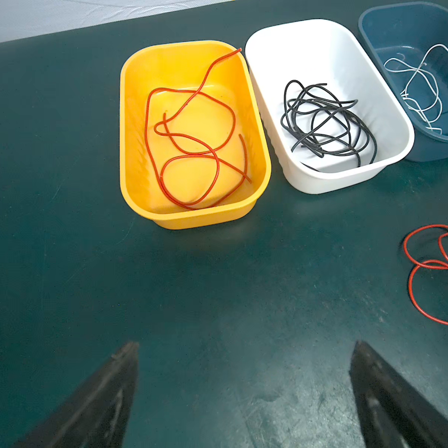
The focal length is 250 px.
[request] What is the depth gap between the gripper fingertips and the white tub @ (313, 52), along the approach direction only? (Unit: inches)
[reply] 16.1 inches
[request] Report the horizontal and vertical correction that brings the gripper in line with the yellow tub @ (171, 66). (Unit: inches)
[reply] left by 3.8 inches; up by 4.2 inches
[request] how much further forward from the fingertips to the yellow tub @ (171, 66)
(Unit: inches)
[reply] 14.0 inches
[request] Find the gripper-frame vertical offset from the pointing axis to the white tub @ (313, 52). (Unit: inches)
[reply] up by 5.0 inches
[request] How far should you strafe to line up with the white tub @ (313, 52)? (Unit: inches)
[reply] right by 4.7 inches
